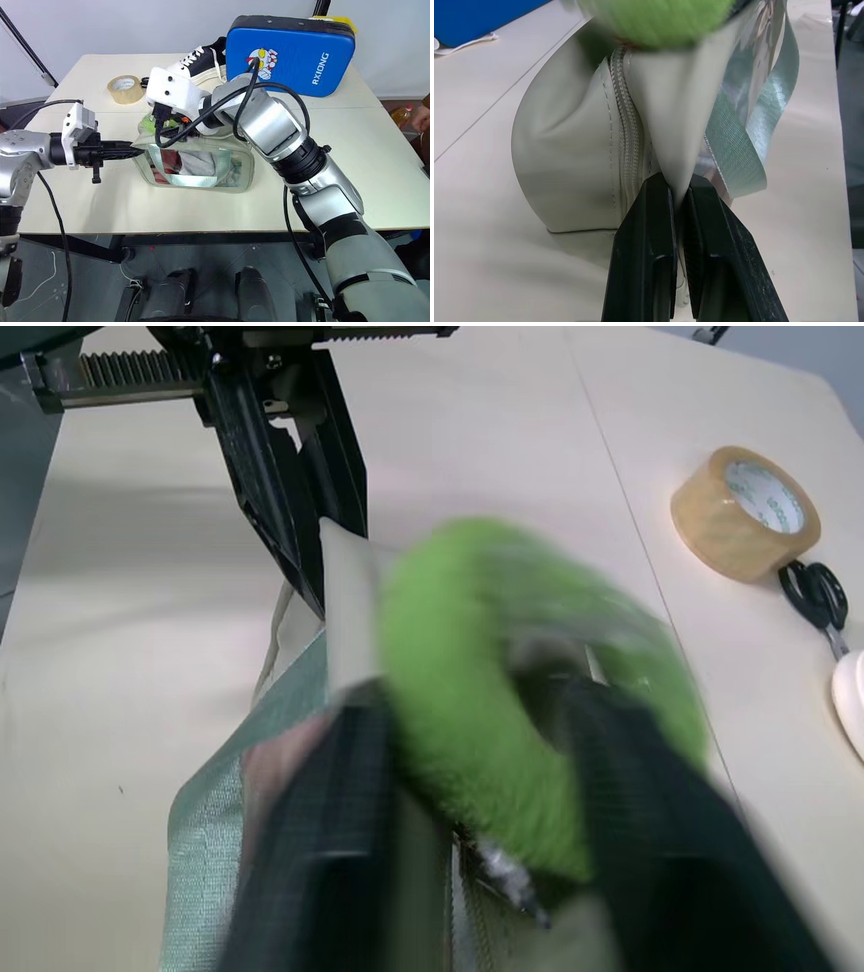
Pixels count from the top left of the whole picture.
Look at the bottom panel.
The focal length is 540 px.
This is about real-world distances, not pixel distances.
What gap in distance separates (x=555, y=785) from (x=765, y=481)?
0.46m

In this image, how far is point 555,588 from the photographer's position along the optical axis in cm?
11.3

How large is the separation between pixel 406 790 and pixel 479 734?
1.5cm

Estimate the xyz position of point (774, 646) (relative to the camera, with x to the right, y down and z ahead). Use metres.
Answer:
(0.255, -0.002, 0.385)

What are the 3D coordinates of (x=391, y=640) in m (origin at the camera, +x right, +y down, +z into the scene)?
(-0.006, -0.001, 0.093)

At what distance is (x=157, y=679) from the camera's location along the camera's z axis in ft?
0.80

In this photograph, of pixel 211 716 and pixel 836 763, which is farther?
pixel 836 763

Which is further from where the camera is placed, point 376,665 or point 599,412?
point 599,412

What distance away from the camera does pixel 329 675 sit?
3.87 inches

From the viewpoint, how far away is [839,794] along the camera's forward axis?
0.33 meters

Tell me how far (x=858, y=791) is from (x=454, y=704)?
1.259ft

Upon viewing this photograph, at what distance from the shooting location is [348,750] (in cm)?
7.2

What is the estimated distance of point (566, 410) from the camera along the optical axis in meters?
0.46

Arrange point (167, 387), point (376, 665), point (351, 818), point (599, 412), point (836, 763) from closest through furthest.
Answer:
point (351, 818)
point (376, 665)
point (167, 387)
point (836, 763)
point (599, 412)

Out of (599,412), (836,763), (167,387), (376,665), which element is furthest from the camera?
(599,412)

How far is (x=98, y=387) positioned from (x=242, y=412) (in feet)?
0.12

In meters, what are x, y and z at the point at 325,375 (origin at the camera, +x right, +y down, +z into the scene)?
(-0.027, -0.075, 0.145)

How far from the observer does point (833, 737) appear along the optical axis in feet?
1.17

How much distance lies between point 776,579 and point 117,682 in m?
0.47

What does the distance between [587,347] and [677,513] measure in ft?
0.72

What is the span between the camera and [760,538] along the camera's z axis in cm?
39.1

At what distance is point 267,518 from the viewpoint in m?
0.14

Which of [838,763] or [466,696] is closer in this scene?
[466,696]
